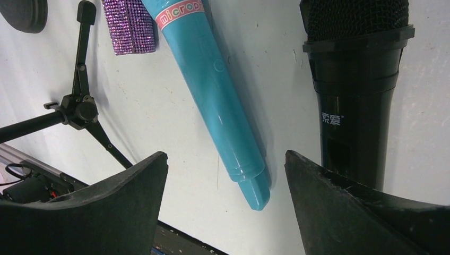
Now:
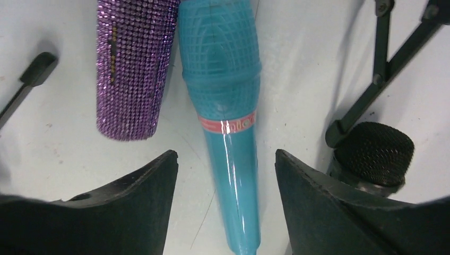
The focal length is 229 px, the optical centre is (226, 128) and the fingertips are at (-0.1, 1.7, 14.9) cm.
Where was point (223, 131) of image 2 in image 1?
[164, 24]
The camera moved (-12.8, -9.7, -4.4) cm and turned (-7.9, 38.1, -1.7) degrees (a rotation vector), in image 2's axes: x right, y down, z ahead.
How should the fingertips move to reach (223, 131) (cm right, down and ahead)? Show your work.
In image 1: (164, 24)
Lens distortion: small
Corrected for the turn = (164, 24) rotated by (7.9, -38.1, 1.7) degrees = (-100, -111)
Parallax in x = -100 - 223 = -323 px
Pixels from centre = -100 - 226 = -326 px
Depth = (focal length · move right - pixels from centre · move ahead) / parallax = (229 · (-12.8) - (-326) · (-4.4)) / (-323) = (-2931.2 - 1434.4) / (-323) = -4365.6 / (-323) = 13.5 cm
Right of the camera = (x - centre x) · depth / focal length = (223 - 226) · 13.5 / 229 = -0.2 cm
Down from the camera = (y - centre y) · depth / focal length = (131 - 128) · 13.5 / 229 = 0.2 cm
Offset = (right, down, depth) - fingertips = (-0.2, 0.2, 13.5) - (-0.1, 1.7, 14.9) = (-0.1, -1.5, -1.4) cm
Between the fingers? no
